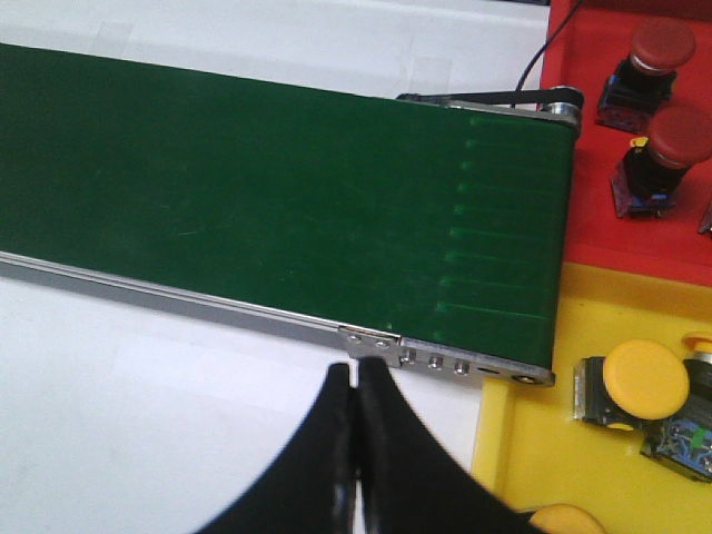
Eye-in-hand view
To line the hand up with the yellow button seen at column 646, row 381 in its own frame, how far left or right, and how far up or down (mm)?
The sideways and vertical offset from the gripper's axis to the yellow button seen at column 646, row 381 is 136 millimetres right and 75 millimetres down.
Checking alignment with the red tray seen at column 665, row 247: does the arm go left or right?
The side of the gripper that the red tray seen at column 665, row 247 is on is the right.
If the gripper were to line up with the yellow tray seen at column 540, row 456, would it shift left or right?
The lateral correction needed for the yellow tray seen at column 540, row 456 is to the right.
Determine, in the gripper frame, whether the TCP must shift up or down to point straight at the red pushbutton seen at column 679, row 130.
In gripper coordinates, the vertical direction toward the red pushbutton seen at column 679, row 130 is up.
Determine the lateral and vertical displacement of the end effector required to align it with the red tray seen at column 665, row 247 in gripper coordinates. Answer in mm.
The sideways and vertical offset from the gripper's axis to the red tray seen at column 665, row 247 is 204 millimetres right and 51 millimetres down.
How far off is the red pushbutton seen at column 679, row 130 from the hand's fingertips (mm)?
The straight-line distance between the gripper tips and the red pushbutton seen at column 679, row 130 is 275 millimetres.
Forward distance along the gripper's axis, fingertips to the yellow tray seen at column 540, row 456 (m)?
The fingertips would come level with the yellow tray seen at column 540, row 456 after a forward move of 0.158 metres.
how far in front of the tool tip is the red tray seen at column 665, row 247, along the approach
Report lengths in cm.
The approach-axis offset between the TCP and the red tray seen at column 665, row 247 is 23.9 centimetres.
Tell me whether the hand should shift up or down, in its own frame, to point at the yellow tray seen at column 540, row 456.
To aim directly at the yellow tray seen at column 540, row 456, the end effector must shift, in its own frame, down.
